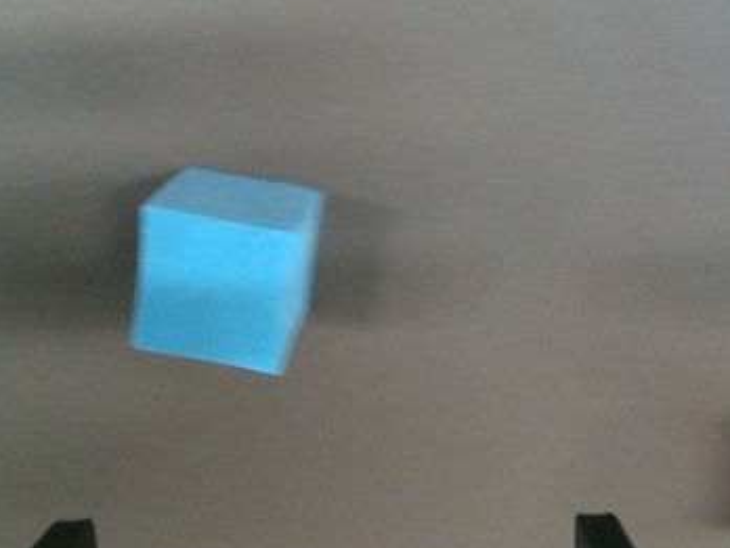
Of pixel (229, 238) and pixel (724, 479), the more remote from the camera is pixel (724, 479).
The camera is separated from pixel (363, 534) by 42.0 centimeters.
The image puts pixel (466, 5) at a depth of 32.1 centimeters.
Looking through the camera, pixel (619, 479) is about 39.3 centimeters away.
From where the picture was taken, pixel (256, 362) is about 29.9 centimeters away.
